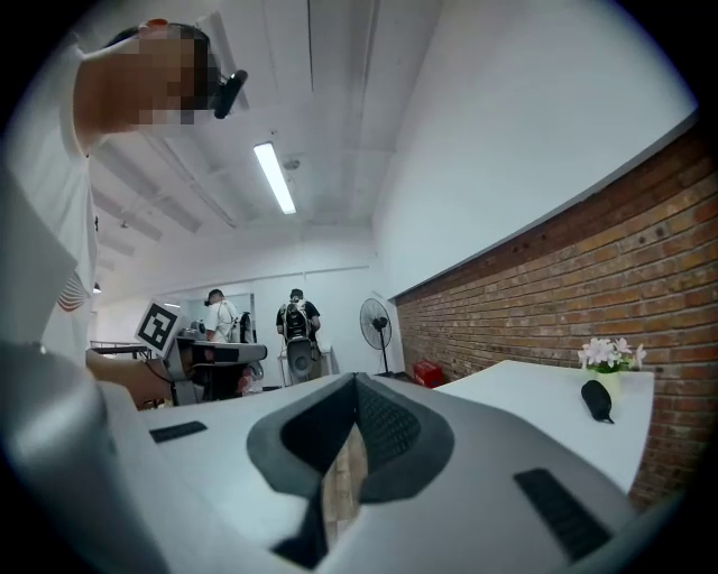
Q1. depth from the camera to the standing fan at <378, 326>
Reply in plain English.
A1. Looks like 2.46 m.

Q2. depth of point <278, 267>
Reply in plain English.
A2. Looks like 3.12 m.

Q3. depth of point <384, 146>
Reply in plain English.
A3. Looks like 1.73 m.

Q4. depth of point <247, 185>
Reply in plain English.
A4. Looks like 2.13 m.

